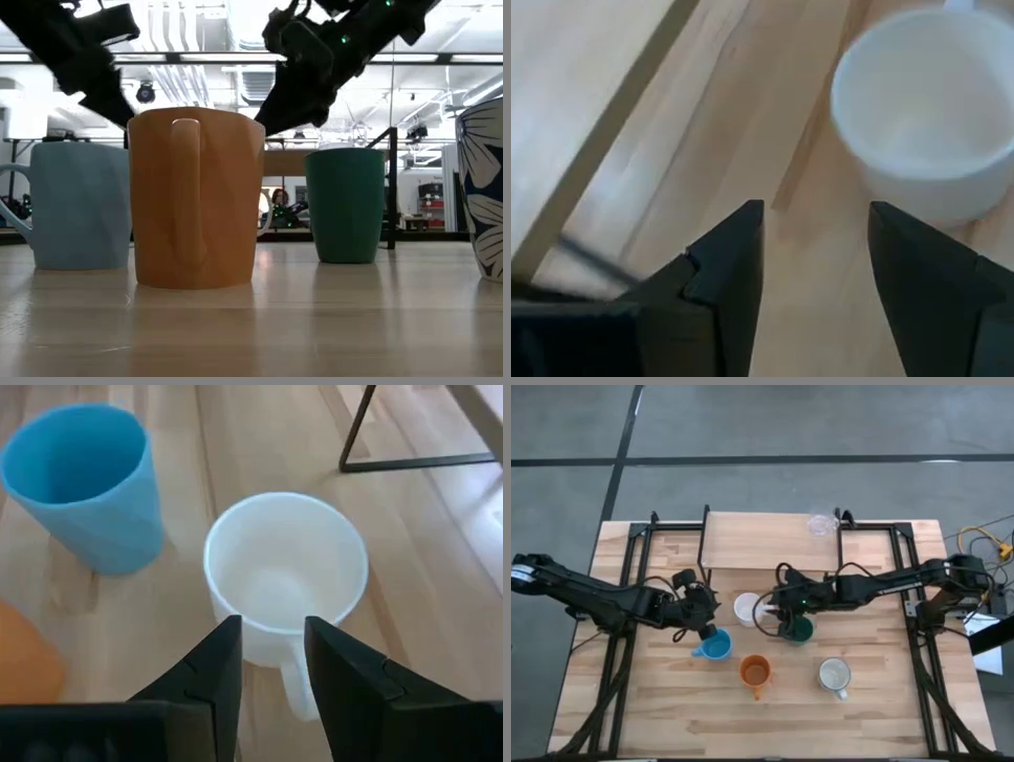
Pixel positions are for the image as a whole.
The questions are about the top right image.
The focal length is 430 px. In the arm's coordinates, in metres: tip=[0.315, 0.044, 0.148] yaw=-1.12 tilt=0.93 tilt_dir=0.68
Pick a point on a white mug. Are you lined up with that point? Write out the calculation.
White mug: at (941, 113)
Going straight down, the gripper lands at: (882, 323)
Error right in the picture ~ 0.052 m
Error up in the picture ~ 0.108 m
Picture right, in the arm's axes = (cos(yaw), sin(yaw)) = (cos(-1.12), sin(-1.12)) = (0.436, -0.900)
Picture up, in the arm's axes = (-sin(yaw), cos(yaw)) = (0.900, 0.436)
Move = error right * picture right + error up * picture up = 0.052 * (0.436, -0.900) + 0.108 * (0.900, 0.436) = (0.120, 0.000) m
Target = tip + move = (0.315, 0.044) + (0.120, 0.000) = (0.435, 0.044) m
Distance to move = sqrt(0.120**2 + 0.000**2) = 0.120 m
Lined up (within 0.02 m)? 0.120 >= 0.02, so no
